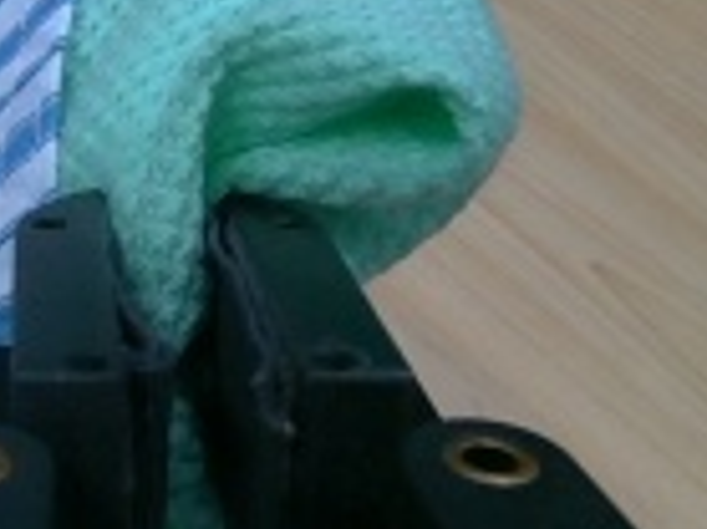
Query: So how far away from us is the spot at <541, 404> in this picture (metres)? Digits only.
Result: 0.314
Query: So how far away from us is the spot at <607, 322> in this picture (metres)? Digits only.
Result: 0.334
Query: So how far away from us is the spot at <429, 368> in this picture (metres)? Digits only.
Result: 0.311
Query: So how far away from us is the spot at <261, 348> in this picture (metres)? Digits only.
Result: 0.084
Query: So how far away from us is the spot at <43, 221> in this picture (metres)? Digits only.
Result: 0.100
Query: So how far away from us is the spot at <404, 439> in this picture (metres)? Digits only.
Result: 0.076
